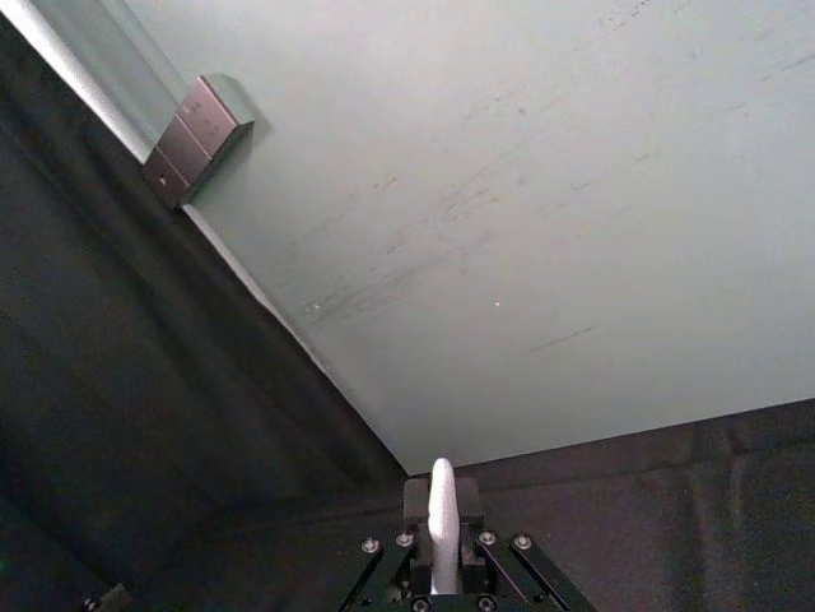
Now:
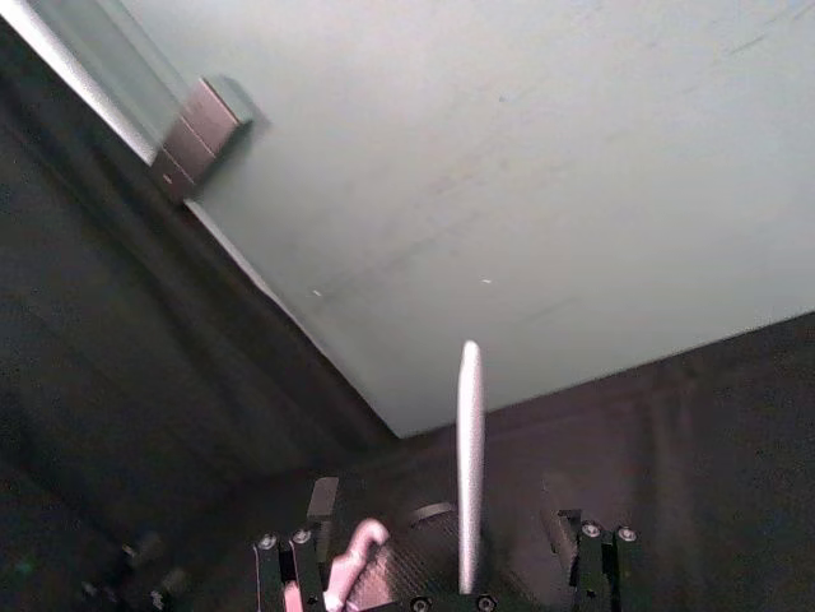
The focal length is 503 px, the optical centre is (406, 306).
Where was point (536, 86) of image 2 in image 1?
[560, 97]
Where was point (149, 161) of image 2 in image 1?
[143, 160]
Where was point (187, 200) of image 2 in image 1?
[183, 204]
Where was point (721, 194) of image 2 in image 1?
[763, 222]
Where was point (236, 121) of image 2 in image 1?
[235, 123]
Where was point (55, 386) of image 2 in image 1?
[37, 400]
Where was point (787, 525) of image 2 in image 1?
out of view
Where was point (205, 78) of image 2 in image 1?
[204, 76]
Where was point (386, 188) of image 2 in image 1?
[393, 201]
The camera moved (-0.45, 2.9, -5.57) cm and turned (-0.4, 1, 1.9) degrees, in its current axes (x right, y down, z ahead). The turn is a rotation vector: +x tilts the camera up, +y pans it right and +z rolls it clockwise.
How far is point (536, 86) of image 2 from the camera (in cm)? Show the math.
In image 1: (560, 97)
Lens distortion: small
Without the rotation = (560, 97) rotated by (0.4, -1, -1.9) degrees = (544, 89)
Parallax in x = 544 - 536 = 8 px, too small to triangulate
Depth ≈ 63.4 cm
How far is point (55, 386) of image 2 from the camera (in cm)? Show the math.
In image 1: (37, 400)
Lens distortion: small
Without the rotation = (37, 400) rotated by (0.4, -1, -1.9) degrees = (27, 410)
Parallax in x = 27 - 55 = -28 px
Pixels from centre = 27 - 406 = -379 px
Depth = (focal length · move right - pixels from centre · move ahead) / parallax = (503 · (-0.45) - (-379) · (-5.57)) / (-28) = (-226.35 - 2111.03) / (-28) = -2337.38 / (-28) = 83.5 cm
